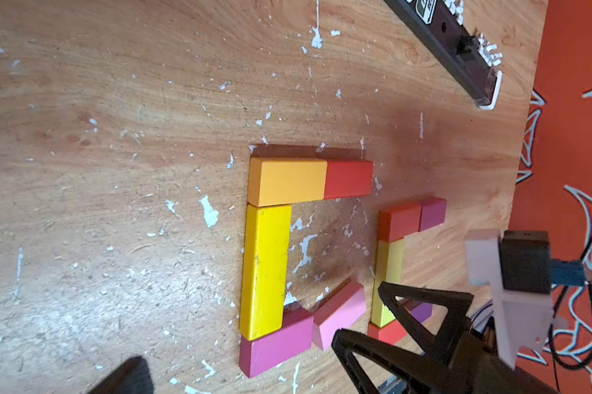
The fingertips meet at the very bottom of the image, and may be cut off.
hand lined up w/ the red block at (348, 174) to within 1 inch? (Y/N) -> N
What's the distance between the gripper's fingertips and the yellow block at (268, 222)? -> About 5.5 inches
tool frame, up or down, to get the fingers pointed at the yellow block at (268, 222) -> Down
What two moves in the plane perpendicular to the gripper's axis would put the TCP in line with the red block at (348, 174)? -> 1.2 inches right and 1.2 inches down
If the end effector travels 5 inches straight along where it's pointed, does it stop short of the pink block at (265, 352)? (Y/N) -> N
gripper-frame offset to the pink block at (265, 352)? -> 1.4 inches left, 5.0 inches down and 4.2 inches forward
